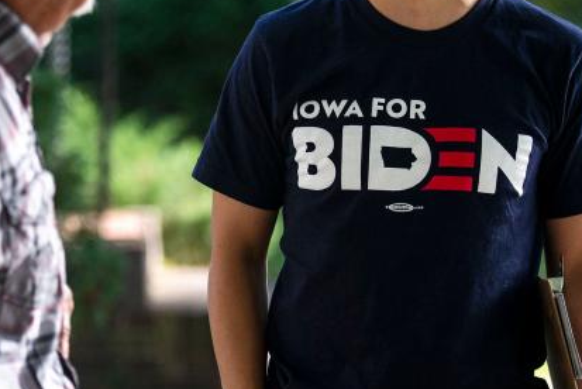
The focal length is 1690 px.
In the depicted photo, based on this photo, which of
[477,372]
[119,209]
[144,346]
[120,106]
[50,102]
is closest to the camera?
[477,372]

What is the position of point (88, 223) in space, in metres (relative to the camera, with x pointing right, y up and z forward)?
(-0.92, -0.13, 7.69)

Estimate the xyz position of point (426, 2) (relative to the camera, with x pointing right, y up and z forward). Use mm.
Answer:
(240, 342, 3028)

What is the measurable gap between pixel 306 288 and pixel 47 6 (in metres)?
0.79

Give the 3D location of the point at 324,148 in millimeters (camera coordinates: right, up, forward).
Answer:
(58, 80, 2953)

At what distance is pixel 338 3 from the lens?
3.06 metres

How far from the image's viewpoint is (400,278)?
2912 millimetres

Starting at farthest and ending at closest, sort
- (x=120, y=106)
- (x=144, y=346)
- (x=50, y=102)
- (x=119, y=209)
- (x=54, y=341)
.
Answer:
(x=120, y=106), (x=119, y=209), (x=144, y=346), (x=50, y=102), (x=54, y=341)

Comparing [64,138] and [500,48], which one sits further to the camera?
[64,138]

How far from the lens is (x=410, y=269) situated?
9.56 ft

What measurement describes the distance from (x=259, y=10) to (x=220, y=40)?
545mm

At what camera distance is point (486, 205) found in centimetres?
294

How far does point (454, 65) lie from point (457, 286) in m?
0.38

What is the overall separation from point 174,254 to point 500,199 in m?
9.10

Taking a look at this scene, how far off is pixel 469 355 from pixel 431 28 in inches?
22.7

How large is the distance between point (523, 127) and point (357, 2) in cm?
38

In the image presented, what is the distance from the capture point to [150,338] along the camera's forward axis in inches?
353

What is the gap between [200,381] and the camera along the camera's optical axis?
893 centimetres

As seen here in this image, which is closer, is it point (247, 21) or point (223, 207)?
point (223, 207)

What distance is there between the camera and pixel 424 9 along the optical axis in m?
3.03

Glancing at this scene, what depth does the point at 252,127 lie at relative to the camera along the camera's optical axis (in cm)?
306

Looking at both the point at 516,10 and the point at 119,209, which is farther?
the point at 119,209

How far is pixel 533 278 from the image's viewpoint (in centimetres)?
303
